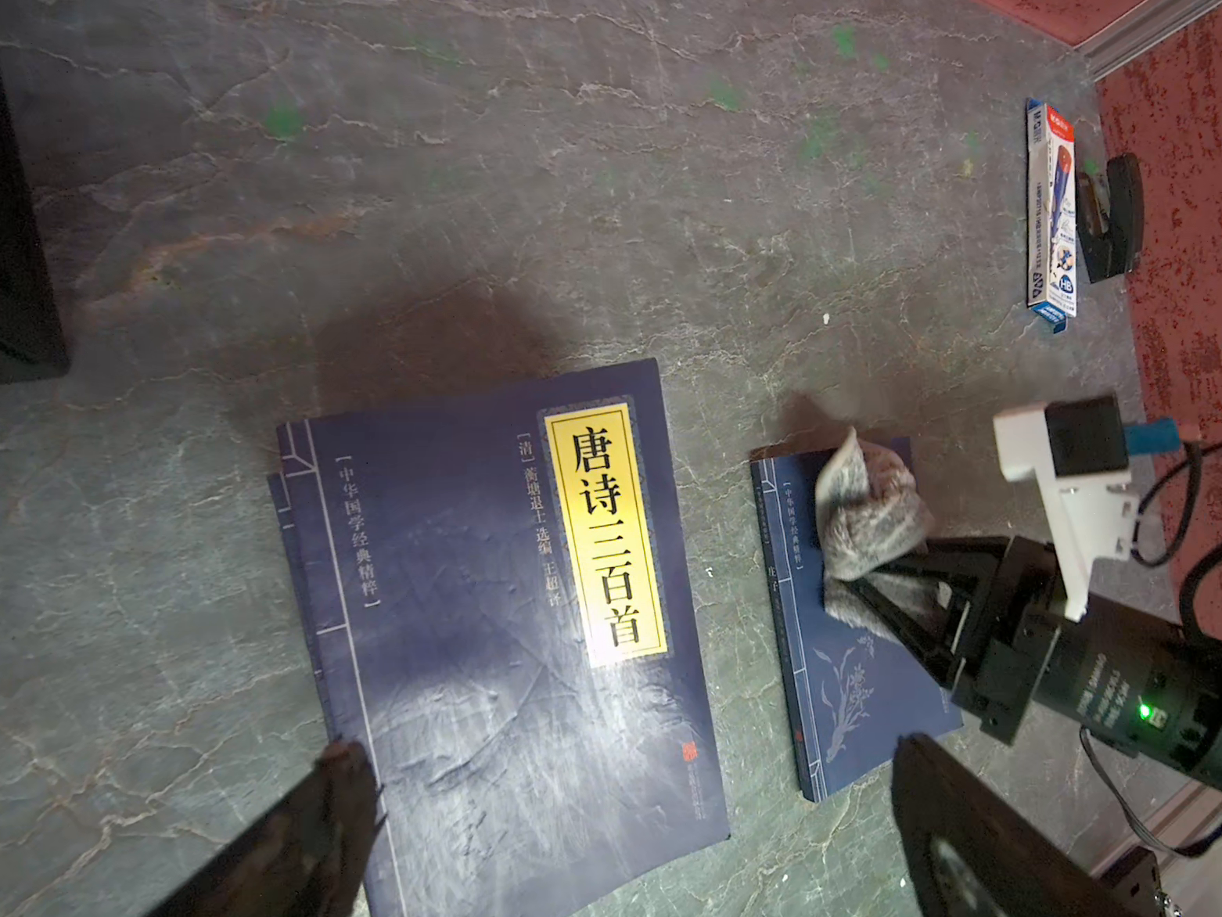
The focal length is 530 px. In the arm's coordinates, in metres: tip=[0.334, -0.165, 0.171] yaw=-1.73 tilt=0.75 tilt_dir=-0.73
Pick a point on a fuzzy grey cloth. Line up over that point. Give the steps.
Fuzzy grey cloth: at (872, 519)
Where the gripper would land: (501, 655)
Error right in the image ≈ 0.200 m
Error up in the image ≈ 0.048 m
Image right, in the arm's axes = (cos(yaw), sin(yaw)) = (cos(-1.73), sin(-1.73)) = (-0.159, -0.987)
Image up, in the arm's axes = (-sin(yaw), cos(yaw)) = (0.987, -0.159)
Move = error right * image right + error up * image up = 0.200 * (-0.159, -0.987) + 0.048 * (0.987, -0.159) = (0.016, -0.205) m
New position = tip + move = (0.334, -0.165) + (0.016, -0.205) = (0.350, -0.370) m
Length of the move = sqrt(0.016^2 + (-0.205)^2) = 0.206 m
Already lined up (within 0.02 m)? 0.206 >= 0.02, so no
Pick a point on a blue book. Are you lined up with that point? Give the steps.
Blue book: at (862, 695)
Where the gripper would land: (501, 655)
Error right in the image ≈ 0.230 m
Error up in the image ≈ -0.049 m
Image right, in the arm's axes = (cos(yaw), sin(yaw)) = (cos(-1.73), sin(-1.73)) = (-0.159, -0.987)
Image up, in the arm's axes = (-sin(yaw), cos(yaw)) = (0.987, -0.159)
Move = error right * image right + error up * image up = 0.230 * (-0.159, -0.987) + (-0.049) * (0.987, -0.159) = (-0.085, -0.219) m
New position = tip + move = (0.334, -0.165) + (-0.085, -0.219) = (0.249, -0.384) m
Length of the move = sqrt((-0.085)^2 + (-0.219)^2) = 0.235 m
Lined up (within 0.02 m)? 0.235 >= 0.02, so no
